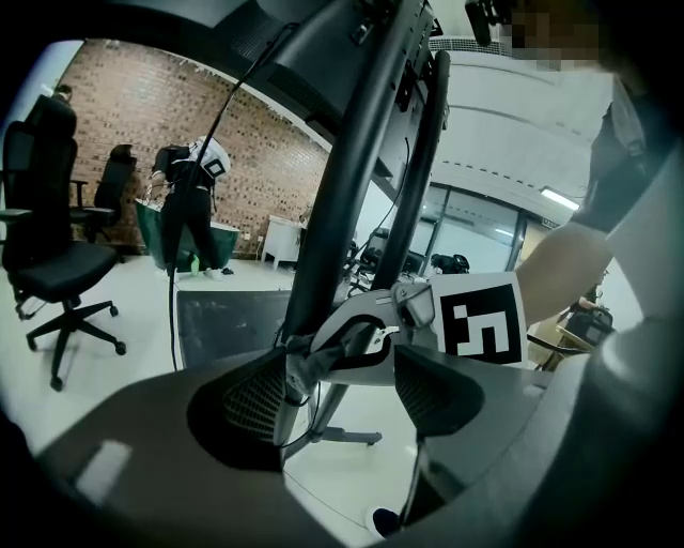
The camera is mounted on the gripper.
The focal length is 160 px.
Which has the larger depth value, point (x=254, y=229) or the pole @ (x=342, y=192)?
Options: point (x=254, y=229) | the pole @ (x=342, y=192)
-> point (x=254, y=229)
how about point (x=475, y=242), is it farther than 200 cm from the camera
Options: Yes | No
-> Yes
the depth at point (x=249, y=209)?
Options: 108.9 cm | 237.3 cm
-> 237.3 cm
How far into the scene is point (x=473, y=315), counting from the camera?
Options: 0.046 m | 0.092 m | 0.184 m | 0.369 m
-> 0.092 m
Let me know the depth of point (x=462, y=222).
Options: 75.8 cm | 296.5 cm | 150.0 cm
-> 296.5 cm
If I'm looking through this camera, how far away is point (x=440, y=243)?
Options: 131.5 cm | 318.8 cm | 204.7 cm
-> 318.8 cm
